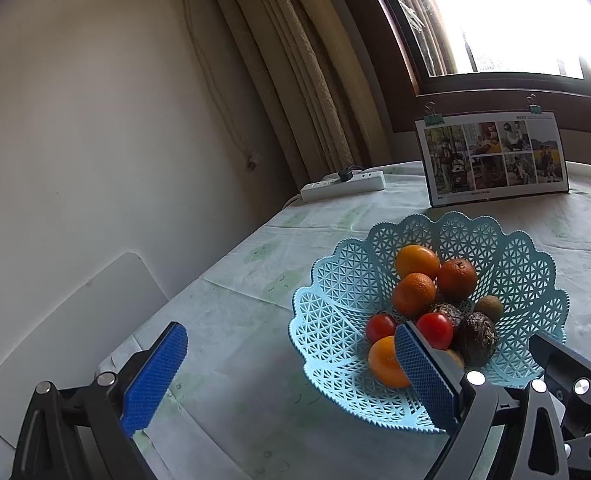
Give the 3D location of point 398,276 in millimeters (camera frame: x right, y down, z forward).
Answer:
(105, 36, 247)

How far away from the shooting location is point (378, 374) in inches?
5.84

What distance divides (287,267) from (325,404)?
0.705ft

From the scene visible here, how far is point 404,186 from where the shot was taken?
0.481 m

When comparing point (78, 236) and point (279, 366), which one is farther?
point (78, 236)

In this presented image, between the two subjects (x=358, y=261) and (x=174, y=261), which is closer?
(x=358, y=261)

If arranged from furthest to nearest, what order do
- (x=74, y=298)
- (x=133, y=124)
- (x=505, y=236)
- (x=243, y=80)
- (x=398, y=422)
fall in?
1. (x=243, y=80)
2. (x=133, y=124)
3. (x=74, y=298)
4. (x=505, y=236)
5. (x=398, y=422)

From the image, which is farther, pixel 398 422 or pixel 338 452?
pixel 338 452

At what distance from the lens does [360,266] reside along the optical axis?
254 millimetres

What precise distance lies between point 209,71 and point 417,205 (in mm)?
749

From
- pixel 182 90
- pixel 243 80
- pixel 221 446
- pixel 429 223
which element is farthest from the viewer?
pixel 243 80

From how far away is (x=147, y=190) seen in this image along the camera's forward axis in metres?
0.605

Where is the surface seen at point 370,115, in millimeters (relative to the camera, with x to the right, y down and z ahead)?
(241, -401, 739)

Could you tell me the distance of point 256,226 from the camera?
0.881 metres

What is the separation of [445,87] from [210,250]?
0.971 meters

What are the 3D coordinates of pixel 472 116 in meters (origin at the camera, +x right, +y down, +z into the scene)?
(0.282, -0.201, 0.308)

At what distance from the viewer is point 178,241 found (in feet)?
2.241

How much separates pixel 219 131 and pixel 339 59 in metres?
0.445

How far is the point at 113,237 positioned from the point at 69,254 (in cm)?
13.3

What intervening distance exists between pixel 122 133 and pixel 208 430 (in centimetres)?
69.6

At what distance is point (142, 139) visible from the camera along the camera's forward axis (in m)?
0.578

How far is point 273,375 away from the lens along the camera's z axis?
206 mm

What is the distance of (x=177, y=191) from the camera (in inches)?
26.54
